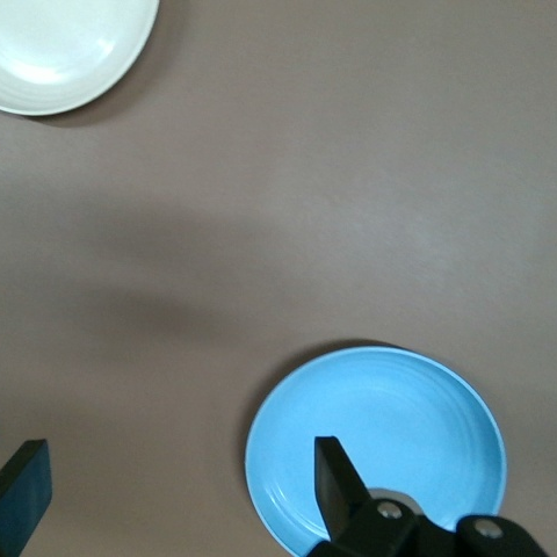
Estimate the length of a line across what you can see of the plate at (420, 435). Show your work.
Physical size ≈ 19.3 cm
Edges: (245, 465), (496, 422)
Size in the image = √((496 − 245)² + (465 − 422)²) = 255 px
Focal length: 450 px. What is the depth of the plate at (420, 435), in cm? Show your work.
Depth = focal length × physical size ÷ size in the image = 450 × 19.3 ÷ 255 = 34.1 cm
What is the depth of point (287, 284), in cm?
36.5
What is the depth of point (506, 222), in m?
0.34
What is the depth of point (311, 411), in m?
0.37
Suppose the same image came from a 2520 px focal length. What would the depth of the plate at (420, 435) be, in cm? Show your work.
Depth = focal length × physical size ÷ size in the image = 2520 × 19.3 ÷ 255 = 190.7 cm
